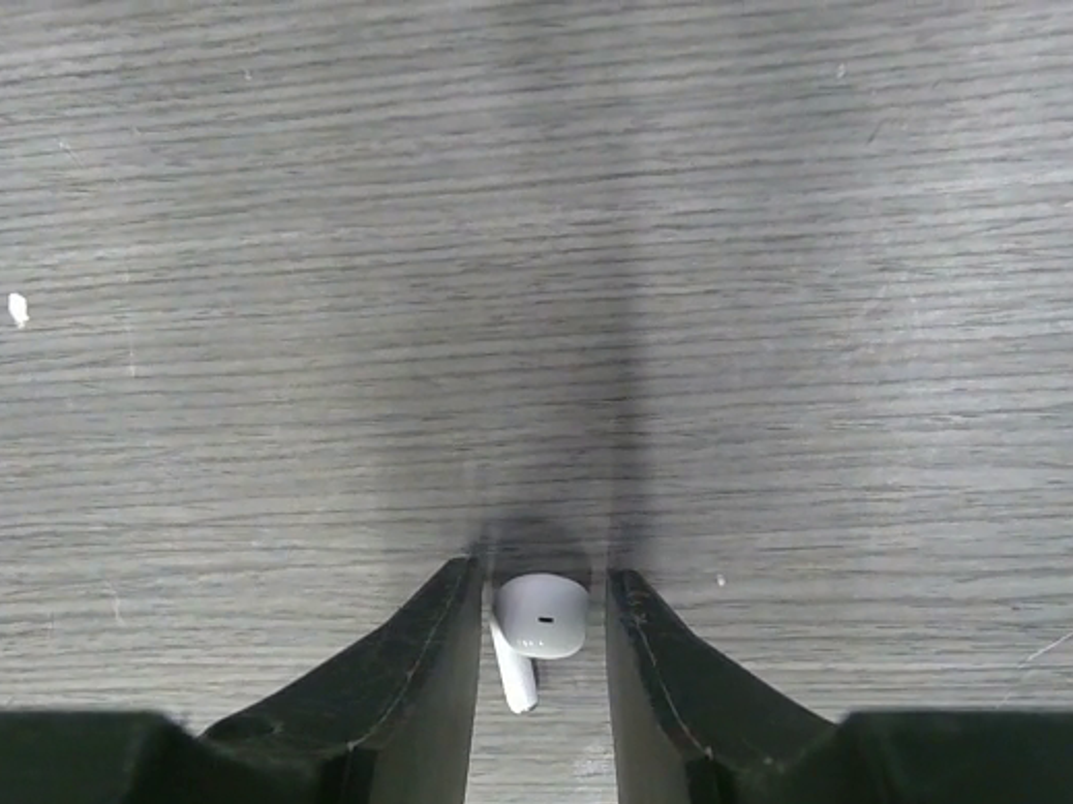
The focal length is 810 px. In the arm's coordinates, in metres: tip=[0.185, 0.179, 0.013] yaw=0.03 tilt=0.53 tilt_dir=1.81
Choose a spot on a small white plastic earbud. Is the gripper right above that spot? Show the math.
Small white plastic earbud: at (540, 610)
Where the gripper would land: (539, 592)
Gap right in the picture ≈ 0.001 m
Gap up in the picture ≈ -0.001 m
Picture right, in the arm's axes = (cos(yaw), sin(yaw)) = (cos(0.03), sin(0.03)) = (1.000, 0.030)
Picture up, in the arm's axes = (-sin(yaw), cos(yaw)) = (-0.030, 1.000)
Move = gap right × picture right + gap up × picture up = 0.001 × (1.000, 0.030) + (-0.001) × (-0.030, 1.000) = (0.001, -0.001) m
Goal = tip + move = (0.185, 0.179) + (0.001, -0.001) = (0.186, 0.178) m
Distance to move = √(0.001² + (-0.001)²) = 0.001 m
Lined up (within 0.02 m)? 0.001 < 0.02, so yes
